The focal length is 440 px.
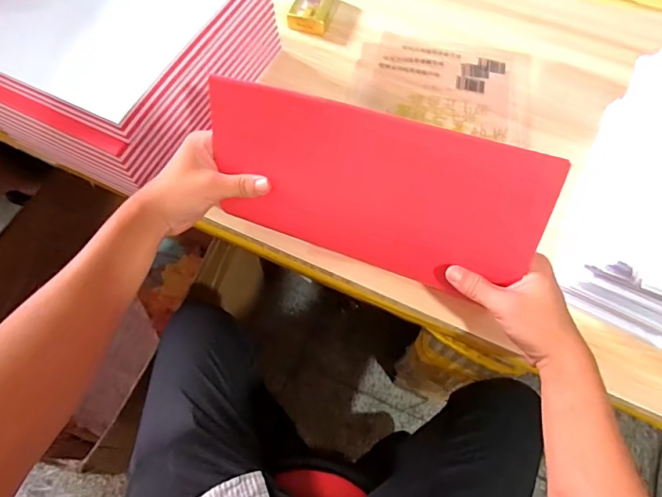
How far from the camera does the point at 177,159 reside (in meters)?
0.406

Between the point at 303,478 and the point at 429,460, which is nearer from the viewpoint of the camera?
the point at 429,460

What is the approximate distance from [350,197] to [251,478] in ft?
1.208

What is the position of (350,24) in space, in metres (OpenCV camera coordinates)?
(0.029, -0.327, 0.651)

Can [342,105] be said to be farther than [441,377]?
No

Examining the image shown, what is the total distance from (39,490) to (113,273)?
1.013m

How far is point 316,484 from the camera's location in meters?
0.634

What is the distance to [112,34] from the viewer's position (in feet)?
1.569

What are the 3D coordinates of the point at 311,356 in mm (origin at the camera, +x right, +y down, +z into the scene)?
(-52, 300, 1225)

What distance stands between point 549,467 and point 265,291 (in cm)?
100.9

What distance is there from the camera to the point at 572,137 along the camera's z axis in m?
0.561

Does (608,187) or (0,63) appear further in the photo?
(608,187)

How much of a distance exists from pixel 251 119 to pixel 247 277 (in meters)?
0.751

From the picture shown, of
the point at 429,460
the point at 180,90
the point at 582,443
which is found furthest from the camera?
the point at 429,460

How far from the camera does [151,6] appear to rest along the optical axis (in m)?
0.510

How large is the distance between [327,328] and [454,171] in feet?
3.003

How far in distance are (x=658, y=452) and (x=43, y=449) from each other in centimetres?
139.9

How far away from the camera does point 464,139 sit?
37.9 centimetres

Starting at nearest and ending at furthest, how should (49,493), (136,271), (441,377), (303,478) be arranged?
(136,271) < (303,478) < (441,377) < (49,493)

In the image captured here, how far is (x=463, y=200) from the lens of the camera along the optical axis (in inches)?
15.29

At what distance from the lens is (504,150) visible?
0.366m

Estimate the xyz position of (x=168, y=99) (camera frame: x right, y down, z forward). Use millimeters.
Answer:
(-165, -151, 456)

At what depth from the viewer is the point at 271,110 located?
38.6 cm
